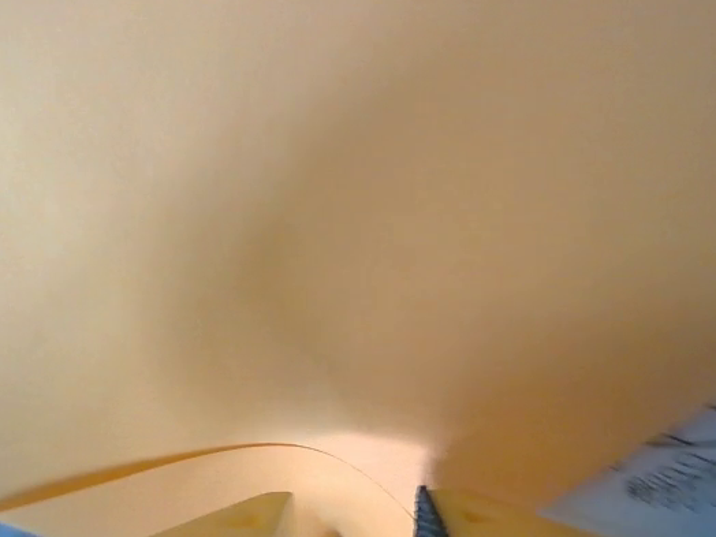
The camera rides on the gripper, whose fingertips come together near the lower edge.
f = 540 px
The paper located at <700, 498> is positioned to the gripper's right.
